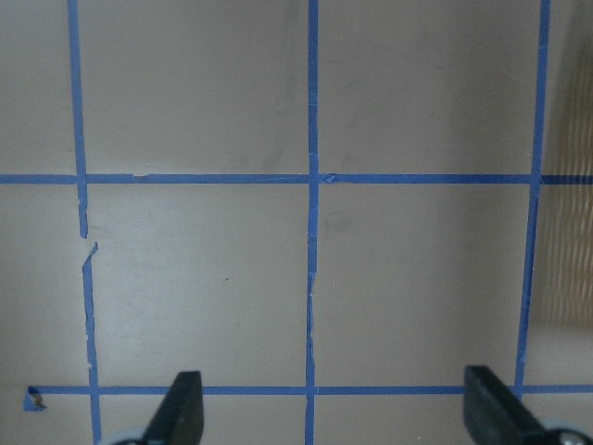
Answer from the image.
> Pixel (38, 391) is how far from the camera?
19.1 in
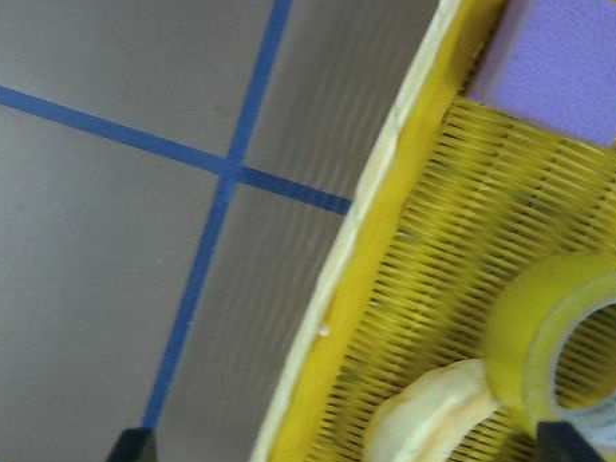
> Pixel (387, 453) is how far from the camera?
13.3 in
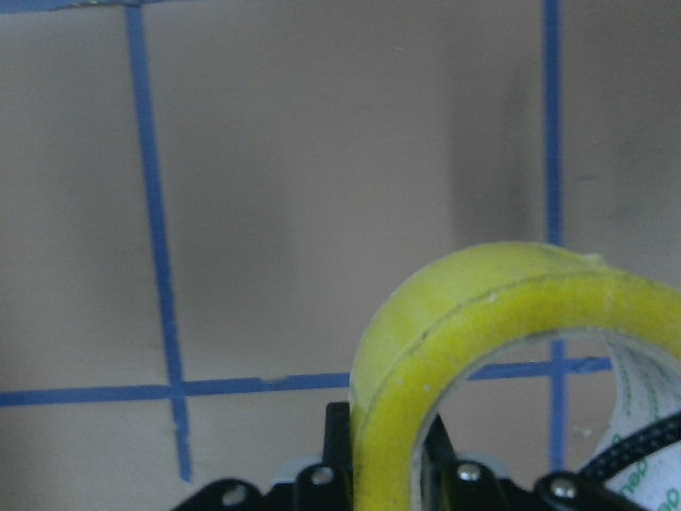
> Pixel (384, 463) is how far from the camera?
5.0 in
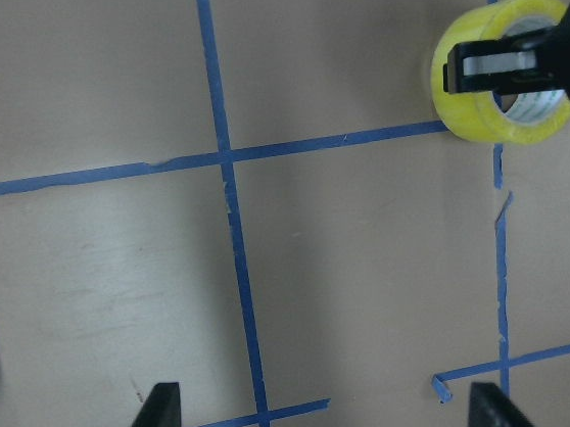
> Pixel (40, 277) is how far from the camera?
14.8 in
